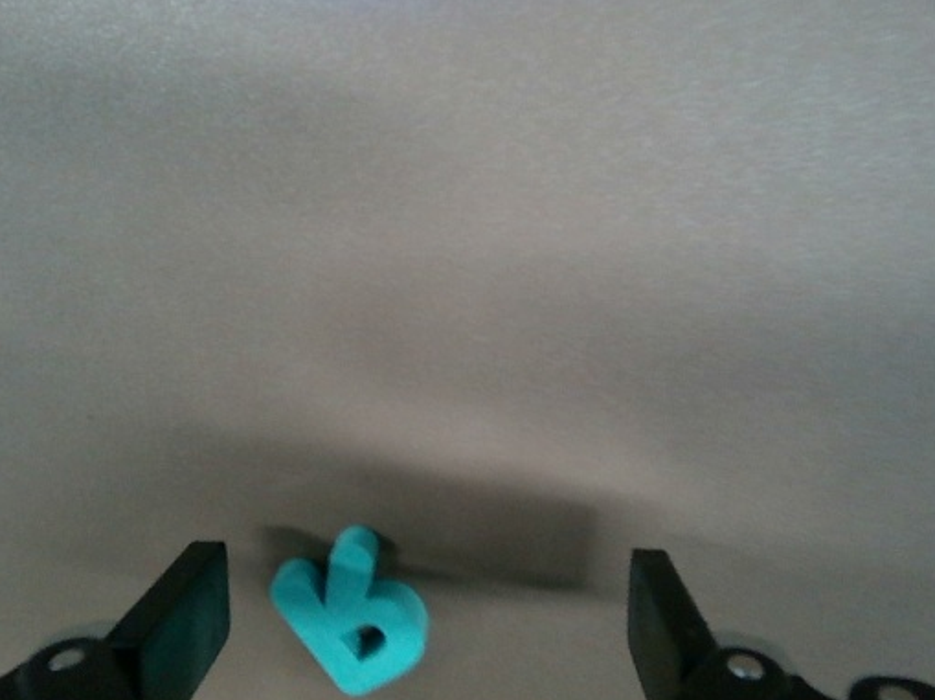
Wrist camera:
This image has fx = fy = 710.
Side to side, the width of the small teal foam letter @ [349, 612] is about 1 in.
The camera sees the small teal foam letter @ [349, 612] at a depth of 6 in.
